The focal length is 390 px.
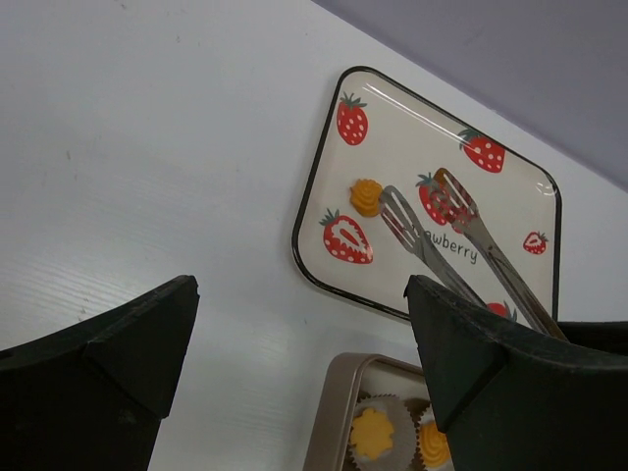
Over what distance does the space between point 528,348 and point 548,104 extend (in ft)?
1.798

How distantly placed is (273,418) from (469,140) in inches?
15.63

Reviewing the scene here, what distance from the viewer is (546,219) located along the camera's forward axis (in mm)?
514

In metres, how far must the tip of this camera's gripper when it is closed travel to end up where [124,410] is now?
0.074

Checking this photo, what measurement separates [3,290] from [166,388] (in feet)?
0.753

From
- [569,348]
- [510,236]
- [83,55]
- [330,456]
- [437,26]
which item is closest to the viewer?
[569,348]

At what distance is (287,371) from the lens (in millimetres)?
336

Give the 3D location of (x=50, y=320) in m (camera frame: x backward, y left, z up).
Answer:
(-0.276, 0.193, -0.058)

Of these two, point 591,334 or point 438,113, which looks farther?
point 438,113

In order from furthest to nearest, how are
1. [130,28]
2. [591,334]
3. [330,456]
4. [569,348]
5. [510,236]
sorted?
[510,236]
[130,28]
[330,456]
[591,334]
[569,348]

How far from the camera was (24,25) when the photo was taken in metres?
0.315

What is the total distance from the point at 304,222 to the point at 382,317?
123 mm

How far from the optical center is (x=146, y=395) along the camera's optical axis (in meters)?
0.106

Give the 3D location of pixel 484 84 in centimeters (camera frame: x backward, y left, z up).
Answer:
(-50.5, -22.2, 20.7)

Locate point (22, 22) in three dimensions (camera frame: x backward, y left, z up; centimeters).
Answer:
(-31.5, 24.3, 18.1)

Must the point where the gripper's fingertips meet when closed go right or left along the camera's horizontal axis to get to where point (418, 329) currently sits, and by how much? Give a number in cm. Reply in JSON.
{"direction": "right", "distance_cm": 4.2}

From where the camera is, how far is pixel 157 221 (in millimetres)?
321

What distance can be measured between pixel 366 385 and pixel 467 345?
0.941 feet

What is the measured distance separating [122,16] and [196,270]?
0.246 m

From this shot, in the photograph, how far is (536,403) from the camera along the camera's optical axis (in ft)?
0.213

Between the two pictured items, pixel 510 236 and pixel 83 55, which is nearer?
pixel 83 55

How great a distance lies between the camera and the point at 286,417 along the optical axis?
32.6cm

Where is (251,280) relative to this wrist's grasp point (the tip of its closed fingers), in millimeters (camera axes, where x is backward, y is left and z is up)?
(-192, 52, -19)

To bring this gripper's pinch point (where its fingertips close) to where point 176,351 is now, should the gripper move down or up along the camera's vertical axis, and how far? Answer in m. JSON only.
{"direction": "down", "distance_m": 0.021}

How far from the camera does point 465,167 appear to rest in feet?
1.569

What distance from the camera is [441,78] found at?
0.502m

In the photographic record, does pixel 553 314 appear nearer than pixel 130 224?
No
